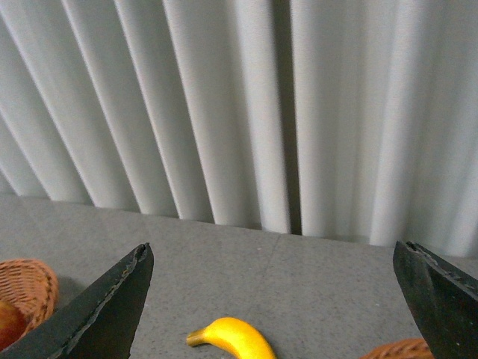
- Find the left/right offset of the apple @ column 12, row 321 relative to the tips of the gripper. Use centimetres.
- Left 29.8 cm
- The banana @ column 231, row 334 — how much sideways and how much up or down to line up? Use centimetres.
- Left 1.7 cm; down 26.2 cm
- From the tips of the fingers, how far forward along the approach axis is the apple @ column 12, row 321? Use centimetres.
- 16.0 cm
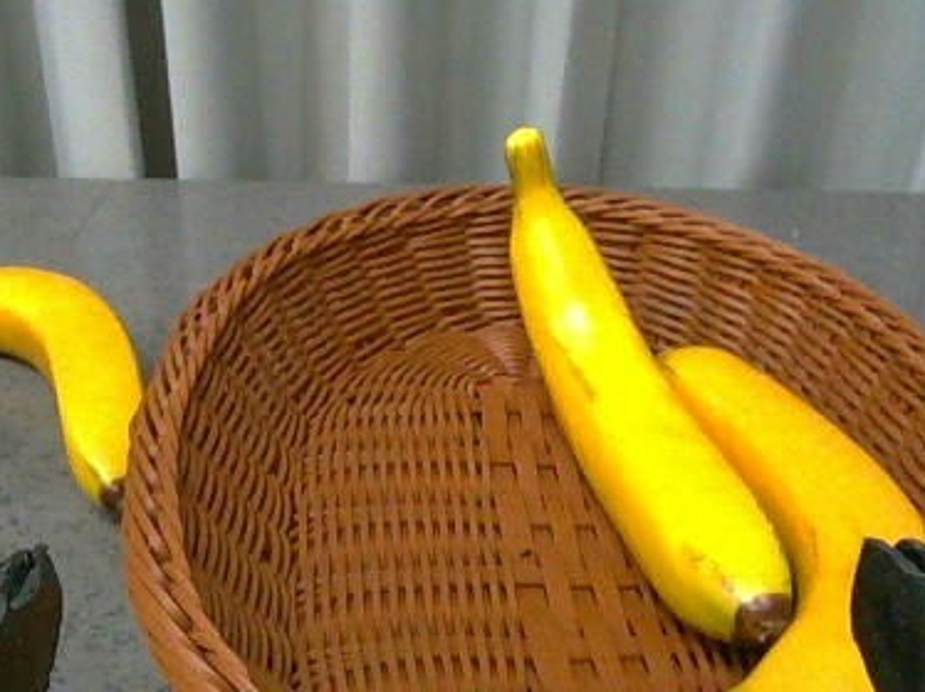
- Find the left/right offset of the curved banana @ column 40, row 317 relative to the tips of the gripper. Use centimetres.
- Left 13.6 cm
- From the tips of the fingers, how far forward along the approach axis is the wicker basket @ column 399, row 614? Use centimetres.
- 14.0 cm
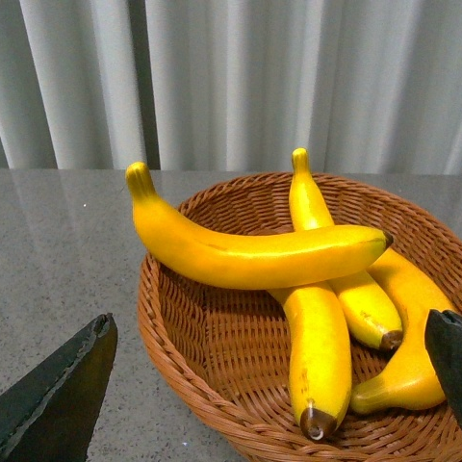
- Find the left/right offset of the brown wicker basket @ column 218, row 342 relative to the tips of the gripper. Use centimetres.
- Left 1.6 cm
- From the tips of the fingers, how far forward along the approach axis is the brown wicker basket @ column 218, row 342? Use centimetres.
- 13.7 cm
